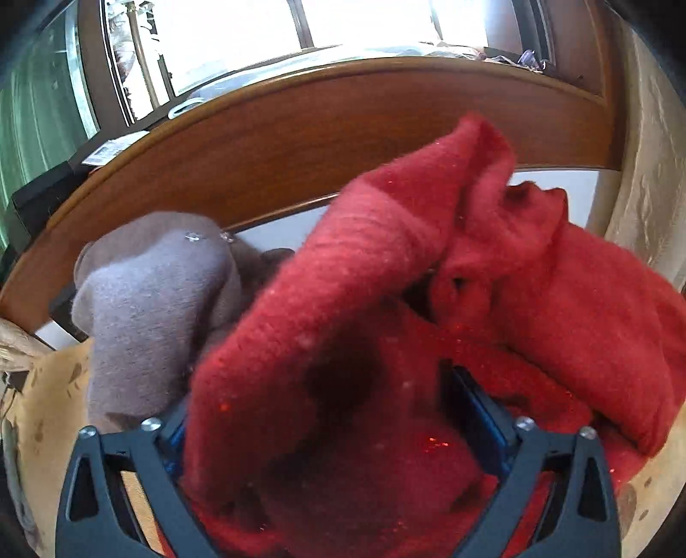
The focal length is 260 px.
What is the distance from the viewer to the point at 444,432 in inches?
3.32

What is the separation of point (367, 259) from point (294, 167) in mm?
155

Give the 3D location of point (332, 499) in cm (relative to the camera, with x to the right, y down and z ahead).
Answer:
(-0.1, 7.1, 7.1)

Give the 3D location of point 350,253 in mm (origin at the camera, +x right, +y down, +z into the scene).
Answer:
(4, -10, 67)

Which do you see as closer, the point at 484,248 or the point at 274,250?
the point at 484,248

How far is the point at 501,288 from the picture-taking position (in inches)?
3.85

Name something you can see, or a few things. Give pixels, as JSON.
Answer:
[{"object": "crumpled red sweater", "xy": [386, 301]}]

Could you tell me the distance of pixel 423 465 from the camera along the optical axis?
0.248ft

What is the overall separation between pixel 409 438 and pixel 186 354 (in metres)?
0.096

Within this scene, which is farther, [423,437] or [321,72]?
[321,72]

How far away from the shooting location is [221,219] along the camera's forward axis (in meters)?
0.205

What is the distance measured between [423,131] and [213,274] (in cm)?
18.8

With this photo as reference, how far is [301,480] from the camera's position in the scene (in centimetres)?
7.4

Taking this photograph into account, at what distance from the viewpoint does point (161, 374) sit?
0.289 ft

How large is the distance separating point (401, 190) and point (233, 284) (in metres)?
0.097

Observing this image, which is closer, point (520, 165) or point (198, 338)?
point (198, 338)

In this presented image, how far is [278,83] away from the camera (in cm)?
13.9

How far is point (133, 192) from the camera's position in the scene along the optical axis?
0.541 ft
